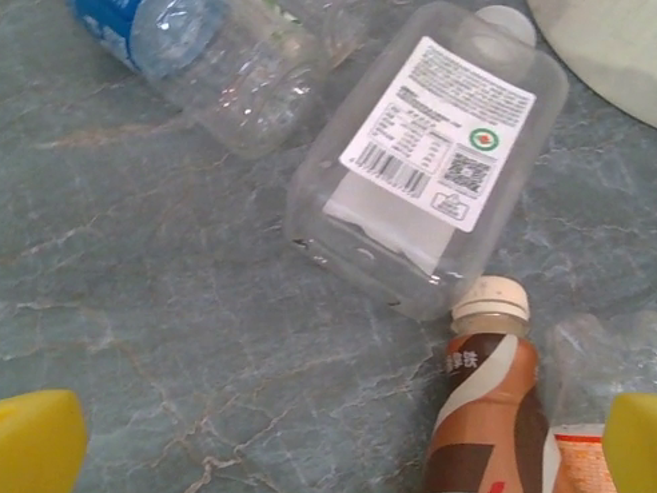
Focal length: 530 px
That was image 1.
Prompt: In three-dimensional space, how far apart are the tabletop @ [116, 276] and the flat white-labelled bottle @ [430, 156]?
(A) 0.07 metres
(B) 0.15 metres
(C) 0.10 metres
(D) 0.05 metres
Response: (B)

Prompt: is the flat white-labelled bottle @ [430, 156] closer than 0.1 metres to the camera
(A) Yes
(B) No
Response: (B)

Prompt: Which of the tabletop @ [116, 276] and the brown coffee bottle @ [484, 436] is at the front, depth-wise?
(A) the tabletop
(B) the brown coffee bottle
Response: (B)

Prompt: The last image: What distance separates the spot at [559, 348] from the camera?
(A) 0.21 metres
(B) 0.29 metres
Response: (A)

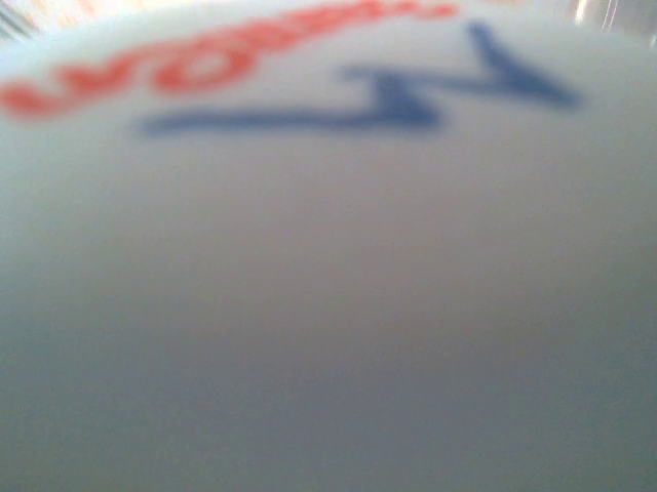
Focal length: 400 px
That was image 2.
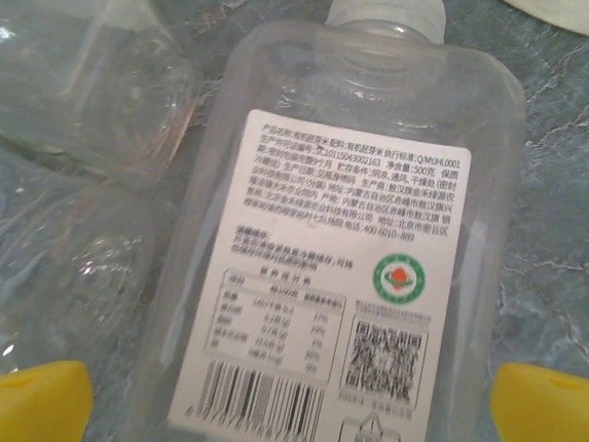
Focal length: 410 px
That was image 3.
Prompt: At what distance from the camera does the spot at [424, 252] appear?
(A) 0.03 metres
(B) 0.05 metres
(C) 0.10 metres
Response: (C)

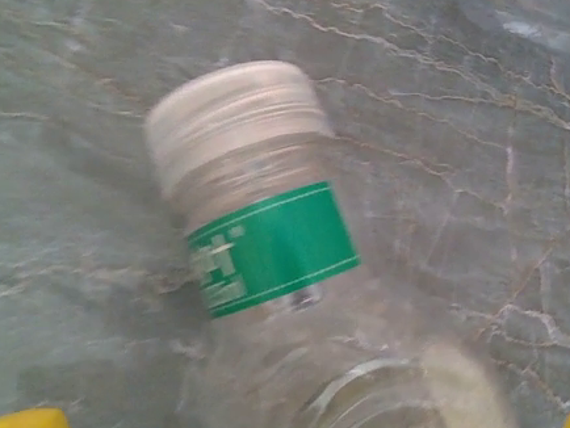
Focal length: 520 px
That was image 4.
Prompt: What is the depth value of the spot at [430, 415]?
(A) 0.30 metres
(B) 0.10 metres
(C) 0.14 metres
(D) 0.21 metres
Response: (B)

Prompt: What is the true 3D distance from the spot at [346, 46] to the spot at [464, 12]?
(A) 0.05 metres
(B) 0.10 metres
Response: (A)

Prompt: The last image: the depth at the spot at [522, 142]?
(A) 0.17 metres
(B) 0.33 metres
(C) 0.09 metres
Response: (A)

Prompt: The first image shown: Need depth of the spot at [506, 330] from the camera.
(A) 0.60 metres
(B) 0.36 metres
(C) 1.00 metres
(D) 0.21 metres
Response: (D)

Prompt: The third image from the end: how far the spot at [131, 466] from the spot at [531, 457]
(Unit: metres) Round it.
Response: 0.05 metres

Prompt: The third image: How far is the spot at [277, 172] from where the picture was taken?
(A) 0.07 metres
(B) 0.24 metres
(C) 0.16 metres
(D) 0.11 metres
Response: (D)

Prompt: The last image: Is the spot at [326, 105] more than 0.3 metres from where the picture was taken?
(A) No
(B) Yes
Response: (A)

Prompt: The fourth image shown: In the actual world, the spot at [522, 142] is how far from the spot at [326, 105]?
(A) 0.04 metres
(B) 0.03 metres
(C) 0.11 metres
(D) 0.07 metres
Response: (D)

